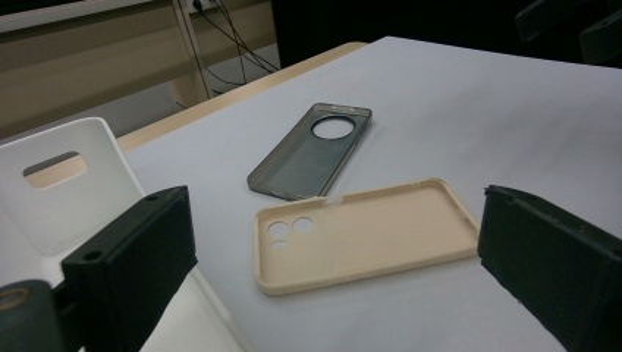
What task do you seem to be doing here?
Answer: Probably putting phone cases in the bin
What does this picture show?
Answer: Two empty phone cases lie on a white surface between your dark gripper fingers, with part of a white bin at the left.
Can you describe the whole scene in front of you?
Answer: Your two dark gripper fingers frame a white-covered table holding a beige phone case and a translucent grey one. A white plastic bin with a handle slot is on the left. Cables and a light-coloured wall or panel are in the background.
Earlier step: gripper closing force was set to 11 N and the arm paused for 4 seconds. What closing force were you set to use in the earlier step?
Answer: 11 N
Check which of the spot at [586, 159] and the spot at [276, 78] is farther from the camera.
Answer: the spot at [276, 78]
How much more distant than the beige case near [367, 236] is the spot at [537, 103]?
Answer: 132 millimetres
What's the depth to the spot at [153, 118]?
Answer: 2050 millimetres
